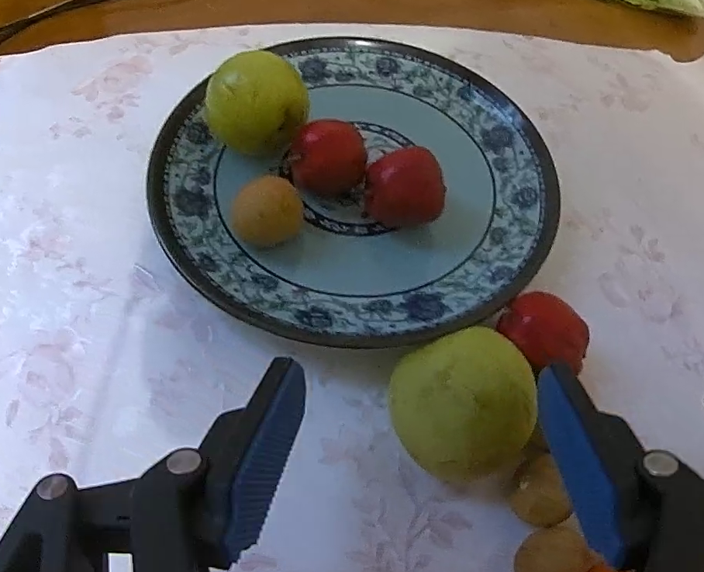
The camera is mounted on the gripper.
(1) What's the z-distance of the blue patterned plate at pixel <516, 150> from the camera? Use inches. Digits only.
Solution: 8.2
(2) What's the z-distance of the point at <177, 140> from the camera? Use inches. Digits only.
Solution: 7.6
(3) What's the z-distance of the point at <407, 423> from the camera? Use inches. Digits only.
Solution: 5.1
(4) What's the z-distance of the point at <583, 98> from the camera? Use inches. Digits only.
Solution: 10.1
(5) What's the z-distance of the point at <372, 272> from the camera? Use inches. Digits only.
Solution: 7.1
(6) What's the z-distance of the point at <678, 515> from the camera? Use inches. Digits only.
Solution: 2.2
